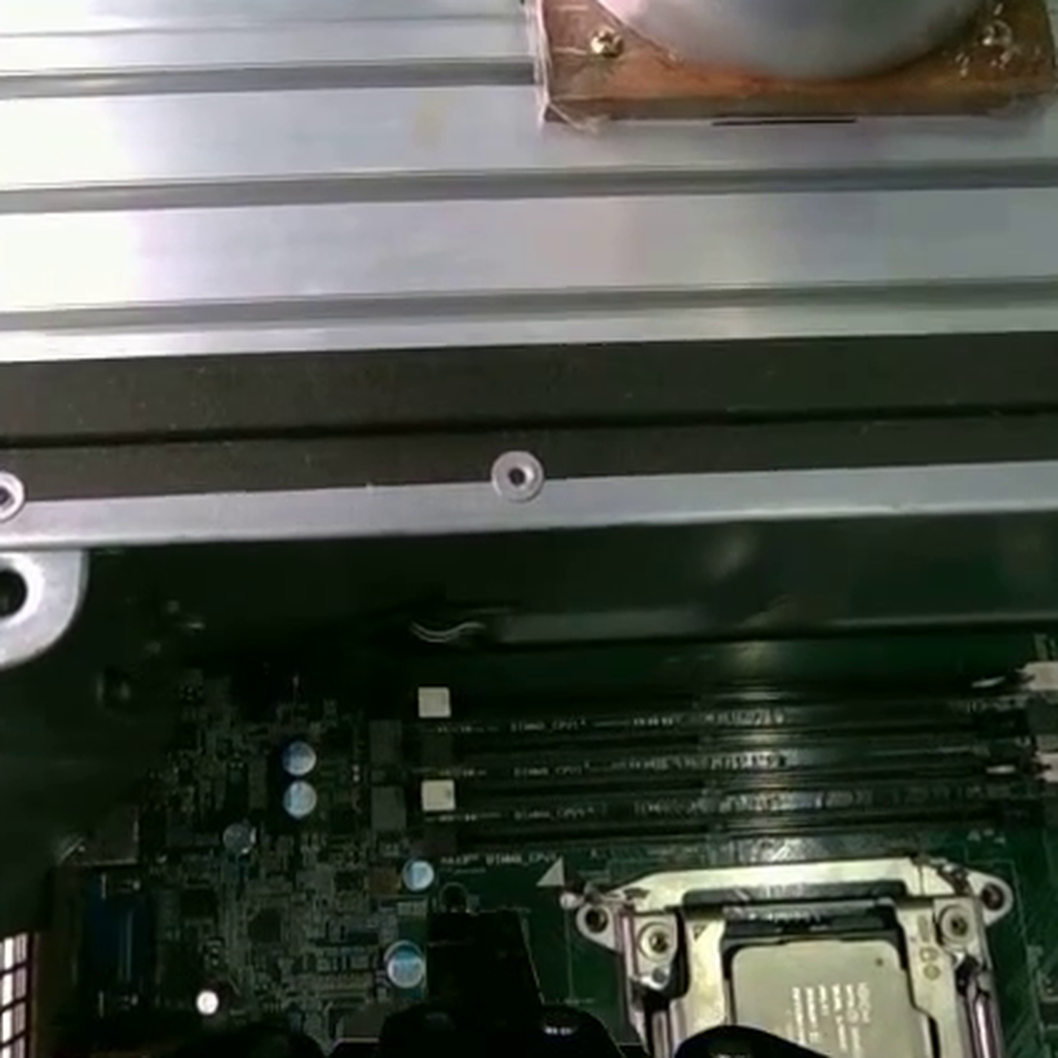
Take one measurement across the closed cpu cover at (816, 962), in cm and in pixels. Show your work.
Real span ≈ 9.7 cm
Endpoints: (569, 914), (994, 998)
Span in pixels = √((994 - 569)² + (998 - 914)²) = 433 px
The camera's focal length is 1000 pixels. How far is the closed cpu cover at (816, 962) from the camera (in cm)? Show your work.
Depth = focal length × real span / span in pixels = 1000 × 9.7 / 433 = 22.4 cm
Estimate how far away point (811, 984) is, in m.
0.218
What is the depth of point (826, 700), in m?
0.239
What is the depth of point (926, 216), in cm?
29.5
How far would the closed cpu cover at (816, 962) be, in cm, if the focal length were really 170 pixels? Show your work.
Depth = focal length × real span / span in pixels = 170 × 9.7 / 433 = 3.8 cm
